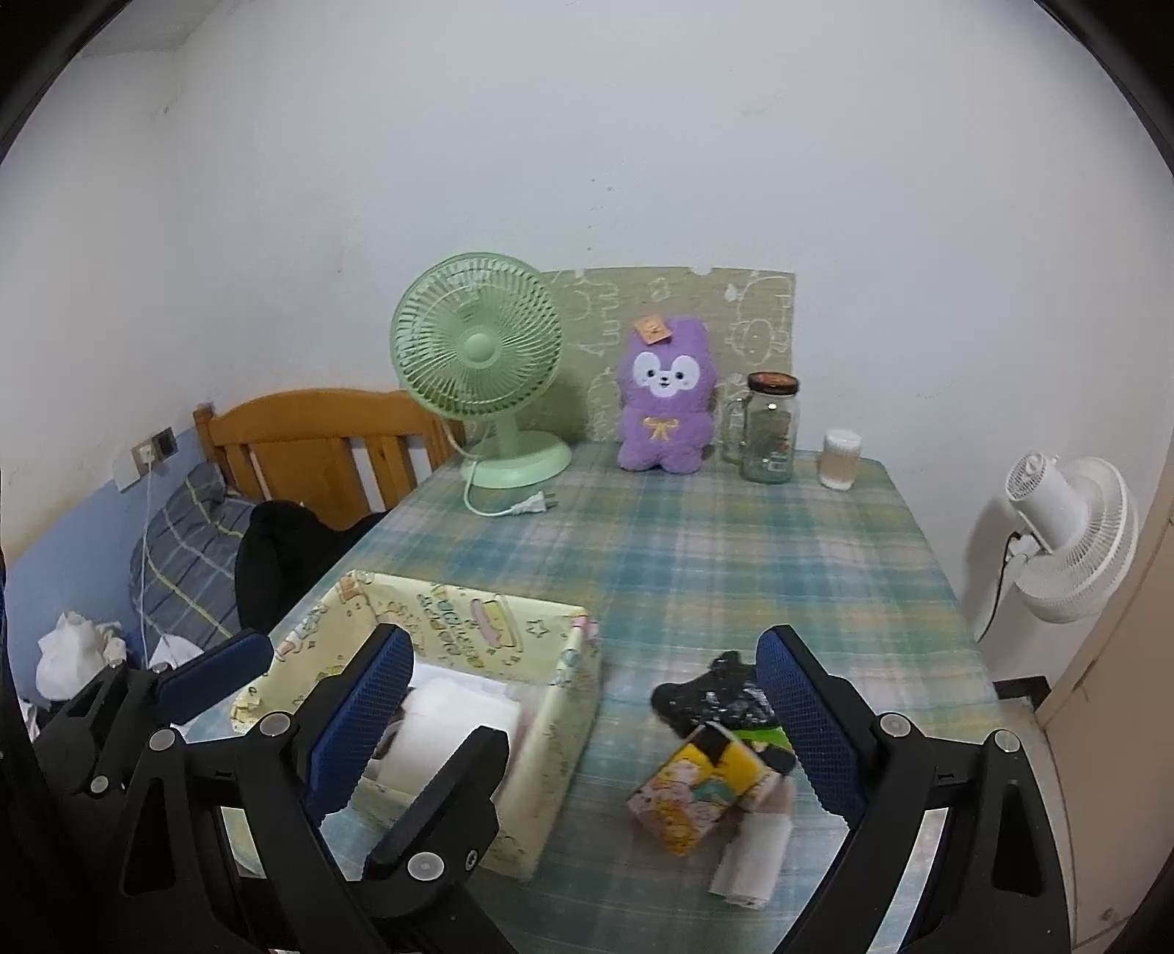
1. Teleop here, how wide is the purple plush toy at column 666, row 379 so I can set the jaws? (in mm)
Approx. 125 mm
